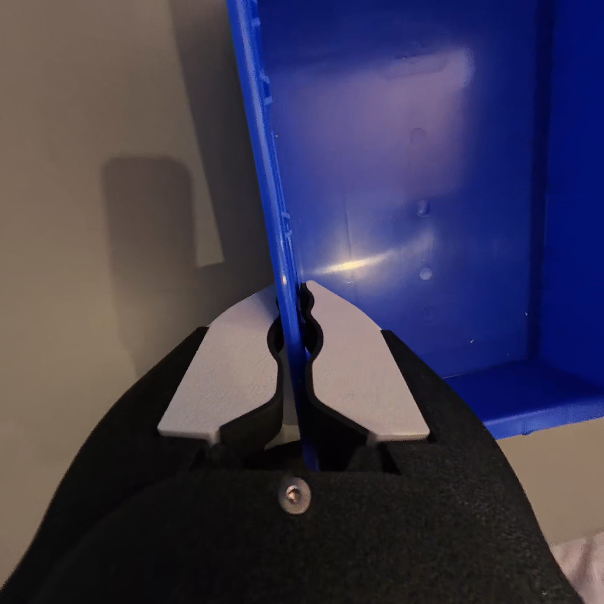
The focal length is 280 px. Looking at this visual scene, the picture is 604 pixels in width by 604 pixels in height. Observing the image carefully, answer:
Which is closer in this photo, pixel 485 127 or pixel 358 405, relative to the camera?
pixel 358 405

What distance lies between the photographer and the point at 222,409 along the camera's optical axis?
68 mm

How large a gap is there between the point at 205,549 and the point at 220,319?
0.216ft

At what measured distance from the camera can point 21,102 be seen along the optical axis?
15.1 centimetres

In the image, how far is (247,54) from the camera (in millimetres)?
76

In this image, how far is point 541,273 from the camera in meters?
0.199

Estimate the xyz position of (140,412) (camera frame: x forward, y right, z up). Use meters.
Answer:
(0.066, -0.039, -0.027)

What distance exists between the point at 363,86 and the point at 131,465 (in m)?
0.201

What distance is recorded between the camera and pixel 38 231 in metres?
0.165

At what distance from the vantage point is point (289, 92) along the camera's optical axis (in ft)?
0.515

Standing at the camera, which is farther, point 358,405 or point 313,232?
point 313,232

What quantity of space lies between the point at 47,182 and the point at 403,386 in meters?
0.217

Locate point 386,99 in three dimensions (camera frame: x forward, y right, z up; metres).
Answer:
(0.163, 0.050, 0.119)

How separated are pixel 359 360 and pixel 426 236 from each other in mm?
137

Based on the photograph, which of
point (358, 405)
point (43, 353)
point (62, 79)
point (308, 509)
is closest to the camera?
point (308, 509)

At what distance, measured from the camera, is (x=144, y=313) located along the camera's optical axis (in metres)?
0.184

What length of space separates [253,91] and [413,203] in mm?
133

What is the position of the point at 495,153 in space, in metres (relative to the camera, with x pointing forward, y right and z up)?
(0.177, 0.123, 0.095)

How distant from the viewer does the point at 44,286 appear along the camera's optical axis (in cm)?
17.3

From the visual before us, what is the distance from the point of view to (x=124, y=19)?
14.8 cm

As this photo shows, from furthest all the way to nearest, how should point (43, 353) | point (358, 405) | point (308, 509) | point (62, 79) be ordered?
point (43, 353) > point (62, 79) > point (358, 405) > point (308, 509)

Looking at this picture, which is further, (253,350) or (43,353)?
(43,353)

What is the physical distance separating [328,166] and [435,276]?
0.104 metres
